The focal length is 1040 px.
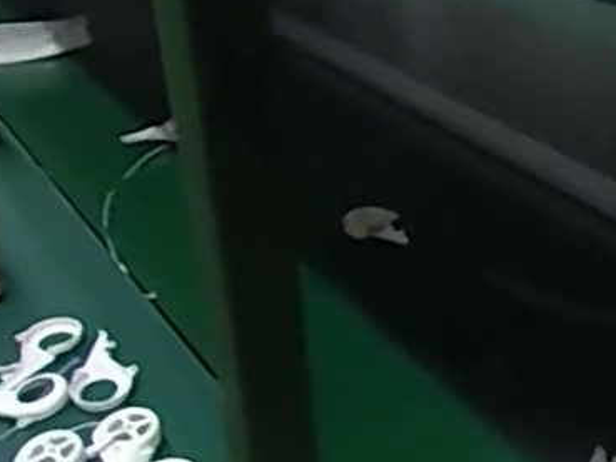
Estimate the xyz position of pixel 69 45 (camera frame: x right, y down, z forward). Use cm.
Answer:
(-33.3, -25.9, 145.3)

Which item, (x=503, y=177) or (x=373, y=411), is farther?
(x=503, y=177)

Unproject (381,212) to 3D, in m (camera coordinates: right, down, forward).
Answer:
(0.069, -0.017, 0.966)

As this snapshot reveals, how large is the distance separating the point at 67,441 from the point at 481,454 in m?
0.301

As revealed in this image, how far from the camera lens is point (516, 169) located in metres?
1.177

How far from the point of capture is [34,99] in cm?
150.7

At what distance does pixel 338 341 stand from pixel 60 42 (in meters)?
0.836

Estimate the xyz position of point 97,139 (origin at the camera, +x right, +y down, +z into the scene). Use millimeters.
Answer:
(-328, -143, 1625)

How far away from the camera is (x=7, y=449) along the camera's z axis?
706 millimetres

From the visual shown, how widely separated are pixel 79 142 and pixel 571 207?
816mm

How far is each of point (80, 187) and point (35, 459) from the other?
950 millimetres

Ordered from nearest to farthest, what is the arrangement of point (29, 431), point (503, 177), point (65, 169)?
point (29, 431) < point (503, 177) < point (65, 169)

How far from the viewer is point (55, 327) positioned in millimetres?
842

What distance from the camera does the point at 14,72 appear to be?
1.417 meters

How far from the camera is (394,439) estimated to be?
0.773 metres

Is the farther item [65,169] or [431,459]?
[65,169]

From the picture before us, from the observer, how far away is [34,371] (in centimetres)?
80.6

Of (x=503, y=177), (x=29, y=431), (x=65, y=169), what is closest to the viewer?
(x=29, y=431)

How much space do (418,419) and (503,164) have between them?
0.486 m

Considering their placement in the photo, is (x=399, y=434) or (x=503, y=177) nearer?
(x=399, y=434)

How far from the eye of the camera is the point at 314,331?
76.4cm

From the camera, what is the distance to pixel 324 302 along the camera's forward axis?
77.3cm

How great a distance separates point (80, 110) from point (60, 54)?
0.459ft
